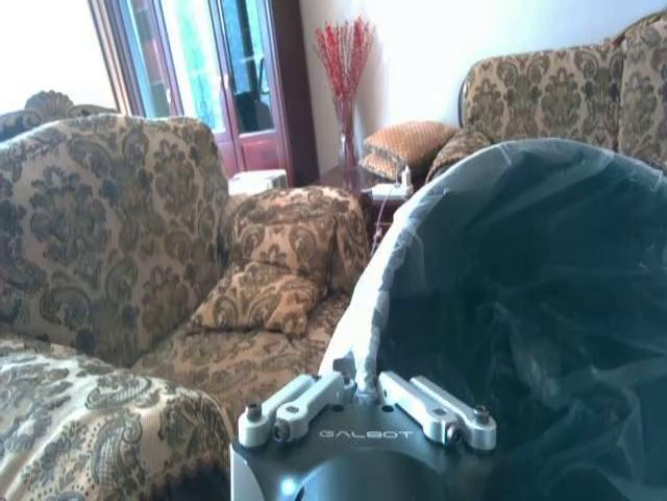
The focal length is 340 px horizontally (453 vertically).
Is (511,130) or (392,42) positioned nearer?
(511,130)

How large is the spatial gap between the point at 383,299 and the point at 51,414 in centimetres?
58.8

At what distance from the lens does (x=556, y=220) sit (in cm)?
22.2

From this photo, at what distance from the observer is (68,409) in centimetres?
50.9

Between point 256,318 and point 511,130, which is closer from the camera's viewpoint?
point 256,318

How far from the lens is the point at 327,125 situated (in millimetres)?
2644

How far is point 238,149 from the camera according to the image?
2.533 metres

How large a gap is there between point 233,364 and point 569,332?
0.843 m

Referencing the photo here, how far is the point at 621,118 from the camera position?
5.551ft

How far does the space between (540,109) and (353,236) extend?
1.316m

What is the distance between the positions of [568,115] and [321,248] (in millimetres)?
1499

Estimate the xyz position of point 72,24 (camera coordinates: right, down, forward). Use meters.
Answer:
(-2.047, -1.312, 2.598)

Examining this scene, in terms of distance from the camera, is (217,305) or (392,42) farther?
(392,42)

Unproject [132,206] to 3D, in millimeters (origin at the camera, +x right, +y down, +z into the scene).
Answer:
(-658, -110, 1080)

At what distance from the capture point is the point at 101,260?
980mm

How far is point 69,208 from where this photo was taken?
93.3 cm

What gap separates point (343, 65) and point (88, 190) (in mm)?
1751

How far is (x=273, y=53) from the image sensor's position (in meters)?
2.223

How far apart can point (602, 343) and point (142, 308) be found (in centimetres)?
115.3

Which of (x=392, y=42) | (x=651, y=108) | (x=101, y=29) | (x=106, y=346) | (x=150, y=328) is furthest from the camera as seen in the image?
(x=101, y=29)

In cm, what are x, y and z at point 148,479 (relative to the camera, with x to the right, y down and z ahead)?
(-26.0, 23.4, 46.0)

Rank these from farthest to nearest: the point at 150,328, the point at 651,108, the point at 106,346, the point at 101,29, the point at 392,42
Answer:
the point at 101,29, the point at 392,42, the point at 651,108, the point at 150,328, the point at 106,346

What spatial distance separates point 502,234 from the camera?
23.0cm
